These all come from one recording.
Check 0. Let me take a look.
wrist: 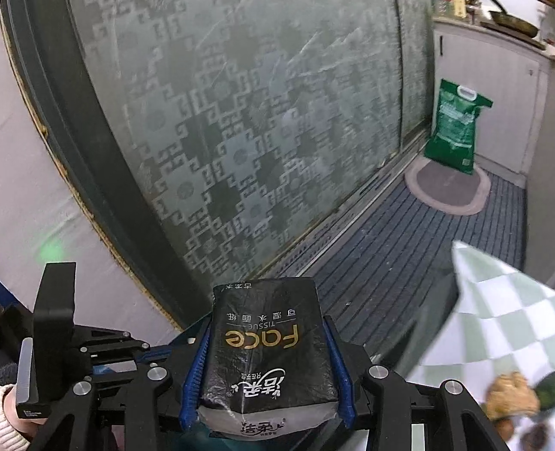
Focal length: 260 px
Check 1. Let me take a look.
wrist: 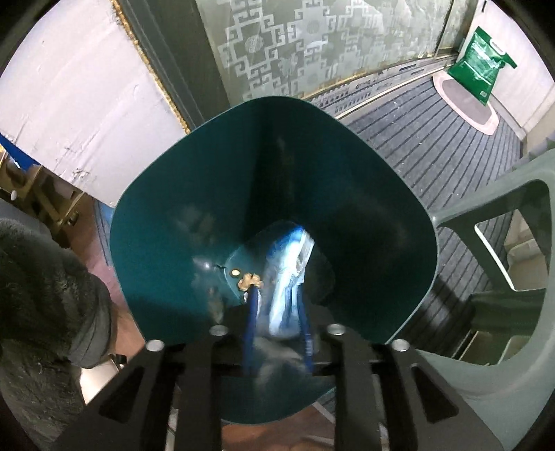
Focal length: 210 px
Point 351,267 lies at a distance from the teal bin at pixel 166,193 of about 10 inches.
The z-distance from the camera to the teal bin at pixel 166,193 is 8 inches.
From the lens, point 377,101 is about 19 inches away.
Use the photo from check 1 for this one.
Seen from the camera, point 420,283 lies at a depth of 5 inches.
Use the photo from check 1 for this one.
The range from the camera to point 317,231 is 14 inches.
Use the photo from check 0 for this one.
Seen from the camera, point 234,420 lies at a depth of 3 inches.
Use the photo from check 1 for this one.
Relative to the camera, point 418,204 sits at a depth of 5 inches.
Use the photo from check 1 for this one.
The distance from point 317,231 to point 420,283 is 9 inches.
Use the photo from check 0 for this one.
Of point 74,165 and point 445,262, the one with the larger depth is point 445,262.
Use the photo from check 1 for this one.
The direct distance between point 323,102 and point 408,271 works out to 16 inches.
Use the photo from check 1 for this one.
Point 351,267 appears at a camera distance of 12 inches.
